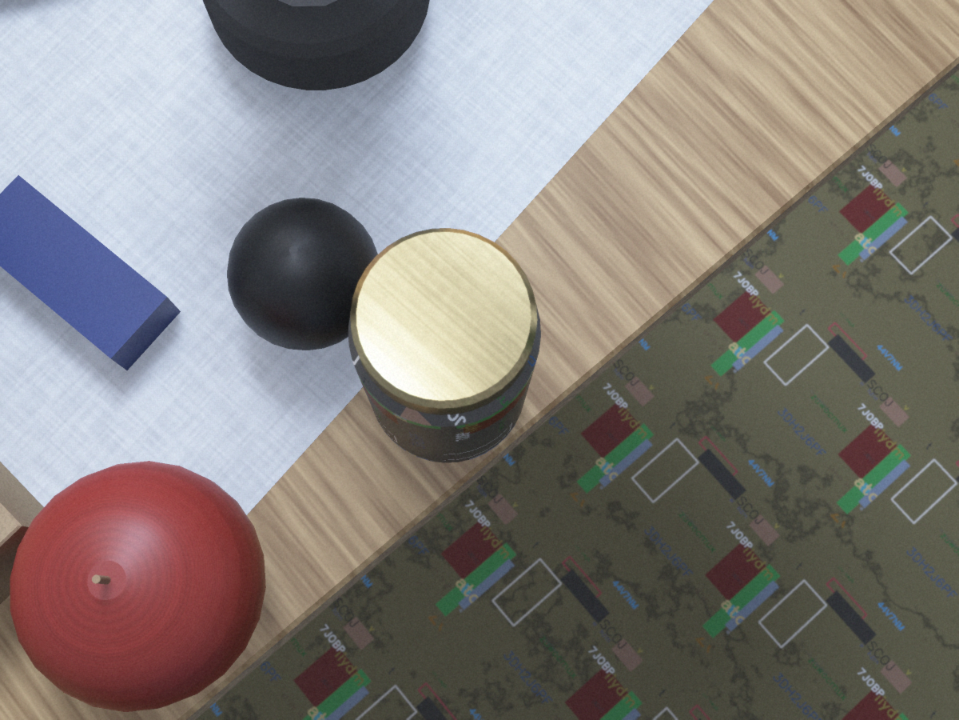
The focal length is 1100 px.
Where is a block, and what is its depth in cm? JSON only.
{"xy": [79, 276], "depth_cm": 41.8}
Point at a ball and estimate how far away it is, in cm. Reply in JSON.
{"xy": [299, 272], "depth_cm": 38.3}
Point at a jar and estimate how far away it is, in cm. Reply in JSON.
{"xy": [445, 342], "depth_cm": 32.5}
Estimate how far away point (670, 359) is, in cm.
131.6
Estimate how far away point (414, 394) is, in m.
0.321
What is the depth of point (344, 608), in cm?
124.4
